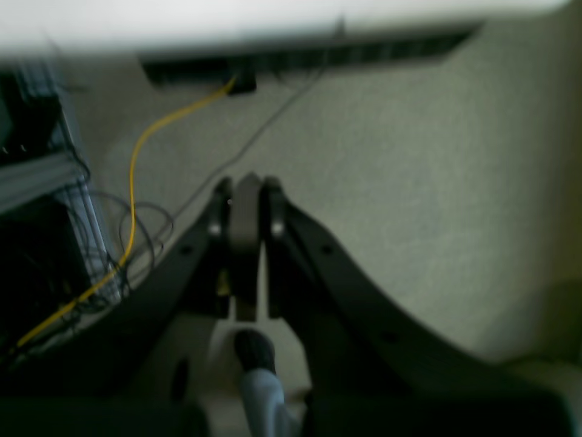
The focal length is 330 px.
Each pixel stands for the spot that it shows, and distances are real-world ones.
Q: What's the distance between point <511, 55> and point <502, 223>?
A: 48.9 centimetres
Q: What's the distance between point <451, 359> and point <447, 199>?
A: 108.3 centimetres
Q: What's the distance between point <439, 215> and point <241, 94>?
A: 68.4 centimetres
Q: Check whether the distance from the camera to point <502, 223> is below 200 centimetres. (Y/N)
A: Y
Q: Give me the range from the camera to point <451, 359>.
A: 5.6 centimetres
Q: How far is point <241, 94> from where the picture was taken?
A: 81.1 centimetres
